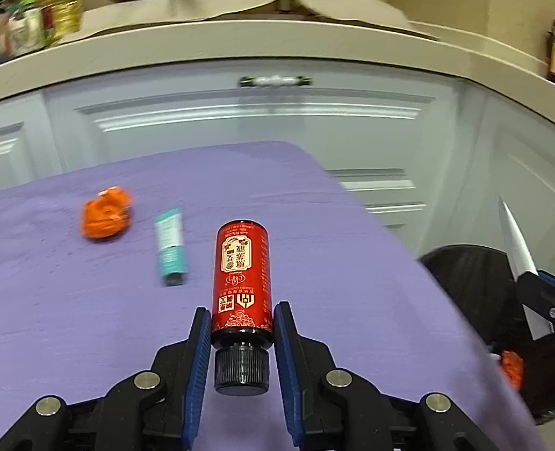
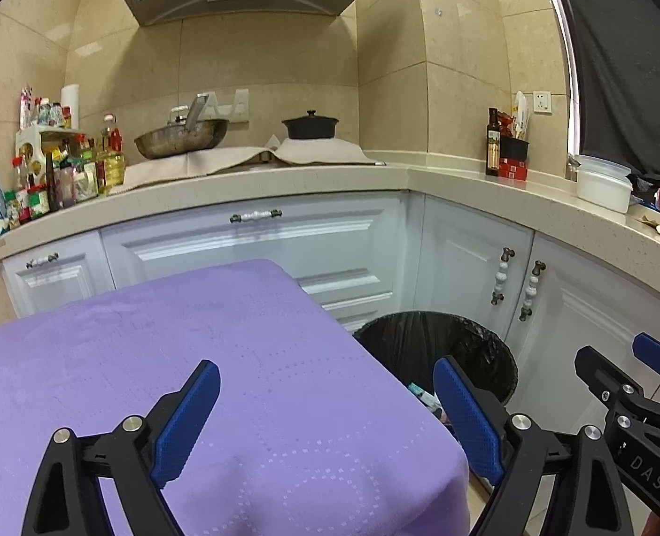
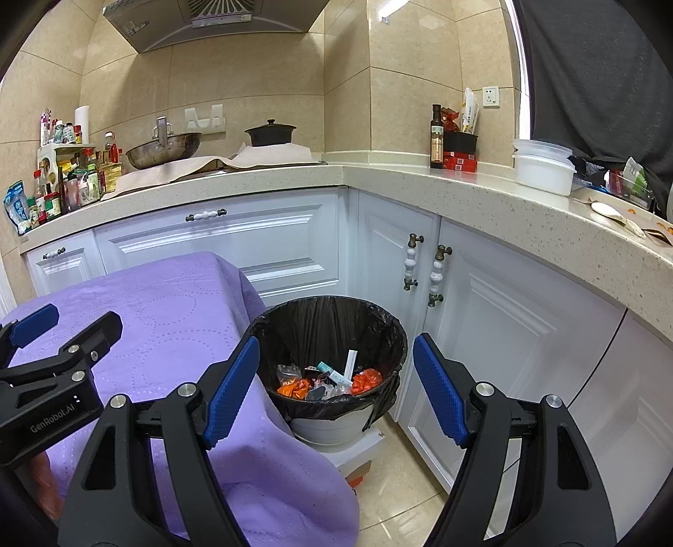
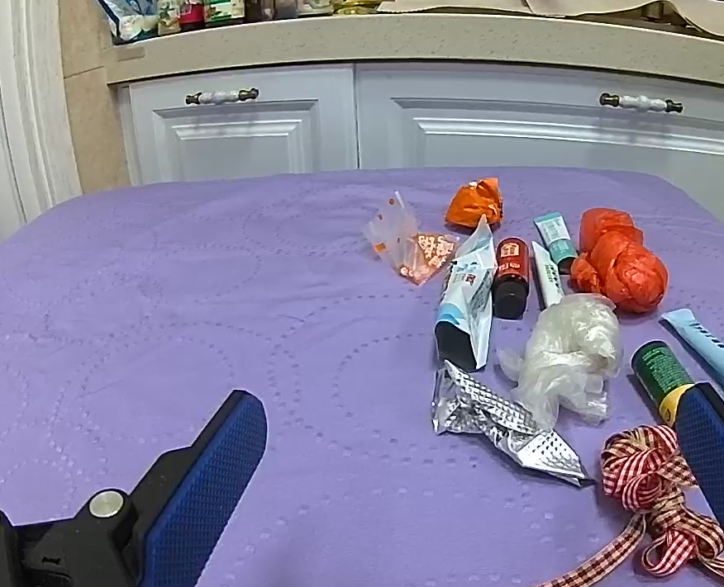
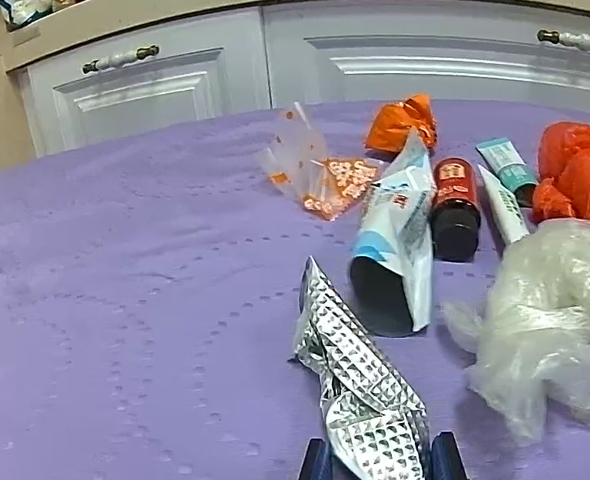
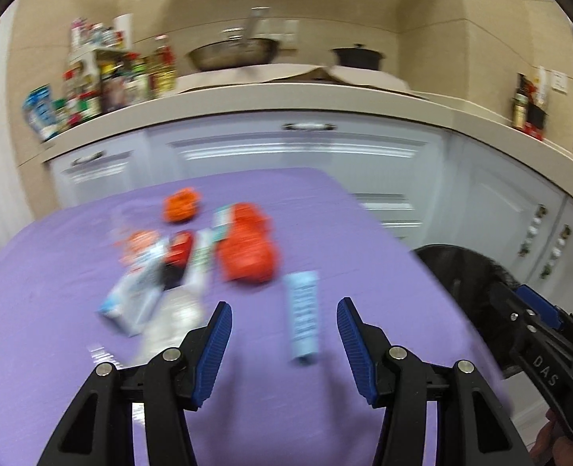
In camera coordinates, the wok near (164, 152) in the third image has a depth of sixty-six centimetres.
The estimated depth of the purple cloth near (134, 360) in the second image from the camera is twenty-eight centimetres.
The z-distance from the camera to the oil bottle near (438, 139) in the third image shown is seventy-five centimetres.
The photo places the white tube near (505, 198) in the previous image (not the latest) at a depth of twenty-one centimetres.
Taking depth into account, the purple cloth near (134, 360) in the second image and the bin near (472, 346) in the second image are fifty-four centimetres apart.
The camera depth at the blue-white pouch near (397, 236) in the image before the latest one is seventeen centimetres.
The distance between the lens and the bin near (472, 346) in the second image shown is forty-seven centimetres.
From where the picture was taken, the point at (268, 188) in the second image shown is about sixty-two centimetres away.
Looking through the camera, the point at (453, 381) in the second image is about nine centimetres away.
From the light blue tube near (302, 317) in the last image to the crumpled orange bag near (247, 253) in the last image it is seven centimetres.
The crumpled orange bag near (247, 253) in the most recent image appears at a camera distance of twenty centimetres.
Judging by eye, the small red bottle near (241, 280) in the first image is twelve centimetres from the camera.
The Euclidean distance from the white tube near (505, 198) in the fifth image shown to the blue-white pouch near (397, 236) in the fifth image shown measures eight centimetres.
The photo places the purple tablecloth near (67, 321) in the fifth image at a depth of twenty centimetres.
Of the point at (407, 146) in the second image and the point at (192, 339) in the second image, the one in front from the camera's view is the point at (192, 339) in the second image.
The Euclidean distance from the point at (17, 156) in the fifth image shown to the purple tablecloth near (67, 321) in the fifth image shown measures sixty-two centimetres.
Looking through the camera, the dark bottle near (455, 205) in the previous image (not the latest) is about twenty centimetres away.
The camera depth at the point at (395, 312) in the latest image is eighteen centimetres.
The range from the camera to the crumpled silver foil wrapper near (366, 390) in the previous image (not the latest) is twelve centimetres.
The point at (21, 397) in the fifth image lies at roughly sixteen centimetres from the camera.
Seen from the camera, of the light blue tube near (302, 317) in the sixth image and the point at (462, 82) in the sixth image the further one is the point at (462, 82) in the sixth image.
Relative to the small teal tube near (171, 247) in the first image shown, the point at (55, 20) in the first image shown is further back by thirty centimetres.
